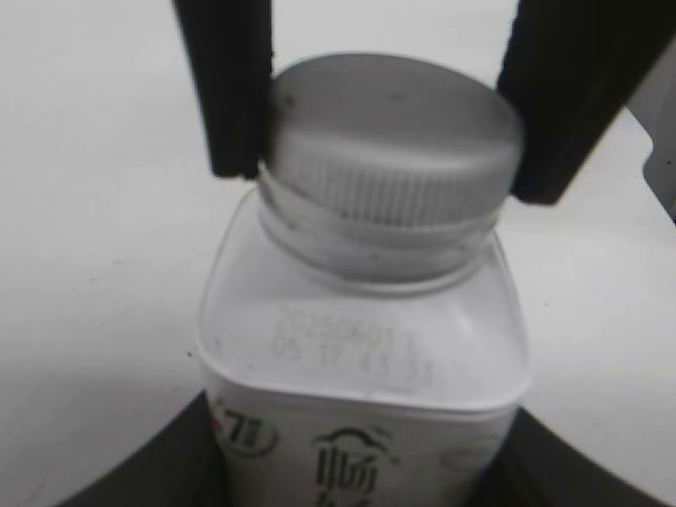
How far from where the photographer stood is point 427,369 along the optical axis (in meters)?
0.07

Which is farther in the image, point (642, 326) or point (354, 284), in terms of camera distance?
point (642, 326)

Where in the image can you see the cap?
[390, 138]

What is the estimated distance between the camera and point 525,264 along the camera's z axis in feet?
0.72

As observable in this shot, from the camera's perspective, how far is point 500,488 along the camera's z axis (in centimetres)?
7.0

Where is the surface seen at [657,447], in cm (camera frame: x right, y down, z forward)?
(10.1, 6.7, 16.6)

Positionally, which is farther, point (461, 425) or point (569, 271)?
point (569, 271)

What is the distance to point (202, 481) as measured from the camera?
7.2cm

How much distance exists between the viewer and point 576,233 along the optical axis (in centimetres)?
24.3

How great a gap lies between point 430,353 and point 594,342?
14.5cm

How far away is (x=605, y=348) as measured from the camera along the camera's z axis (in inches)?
7.65

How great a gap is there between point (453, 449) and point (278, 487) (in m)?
0.03

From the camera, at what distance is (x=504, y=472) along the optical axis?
7.3cm

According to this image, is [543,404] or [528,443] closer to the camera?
[528,443]

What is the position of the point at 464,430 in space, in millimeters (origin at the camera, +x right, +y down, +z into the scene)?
(18, 28, 76)

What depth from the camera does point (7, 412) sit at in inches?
5.53

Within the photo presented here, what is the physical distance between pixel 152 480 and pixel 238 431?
13 mm
